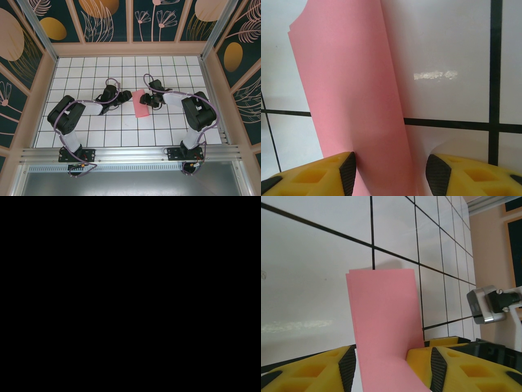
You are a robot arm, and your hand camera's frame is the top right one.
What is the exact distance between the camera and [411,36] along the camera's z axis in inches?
2.89

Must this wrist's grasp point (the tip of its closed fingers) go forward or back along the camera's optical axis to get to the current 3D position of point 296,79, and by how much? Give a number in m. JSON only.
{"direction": "forward", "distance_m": 0.025}

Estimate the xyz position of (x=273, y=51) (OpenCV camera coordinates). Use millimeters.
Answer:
(-91, -37, 123)

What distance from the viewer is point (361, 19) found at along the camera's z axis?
0.232 feet

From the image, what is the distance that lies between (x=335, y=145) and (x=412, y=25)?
0.084 m

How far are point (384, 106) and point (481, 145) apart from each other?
0.152 ft

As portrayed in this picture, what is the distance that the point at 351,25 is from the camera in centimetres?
7.4

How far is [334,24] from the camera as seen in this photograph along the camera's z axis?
0.080 meters

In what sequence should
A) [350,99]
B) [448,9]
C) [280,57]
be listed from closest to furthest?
[448,9] → [350,99] → [280,57]

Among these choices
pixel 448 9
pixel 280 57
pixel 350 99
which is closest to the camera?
pixel 448 9

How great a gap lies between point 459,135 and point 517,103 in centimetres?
2.6

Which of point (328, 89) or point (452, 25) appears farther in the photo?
point (328, 89)

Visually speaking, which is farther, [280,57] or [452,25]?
[280,57]

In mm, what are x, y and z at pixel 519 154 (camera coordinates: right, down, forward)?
(52, 22, 64)

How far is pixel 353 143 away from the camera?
0.091 metres

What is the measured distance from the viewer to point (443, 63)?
70 millimetres

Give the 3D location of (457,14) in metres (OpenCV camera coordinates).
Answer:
(0.026, -0.034, 0.063)

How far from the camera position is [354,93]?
0.269ft

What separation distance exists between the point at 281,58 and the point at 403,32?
0.327ft

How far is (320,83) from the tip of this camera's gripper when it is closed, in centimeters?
6.4

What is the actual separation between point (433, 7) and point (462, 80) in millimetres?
32

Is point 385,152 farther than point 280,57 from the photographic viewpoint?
No

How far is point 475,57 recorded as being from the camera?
6.4 cm

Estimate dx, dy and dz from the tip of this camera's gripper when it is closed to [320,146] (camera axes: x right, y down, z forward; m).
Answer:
(-0.056, 0.001, 0.029)

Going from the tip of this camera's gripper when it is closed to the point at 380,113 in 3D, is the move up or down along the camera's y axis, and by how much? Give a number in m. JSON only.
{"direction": "up", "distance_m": 0.028}

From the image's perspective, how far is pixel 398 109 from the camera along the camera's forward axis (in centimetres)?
7.8

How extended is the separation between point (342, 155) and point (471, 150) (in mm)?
63
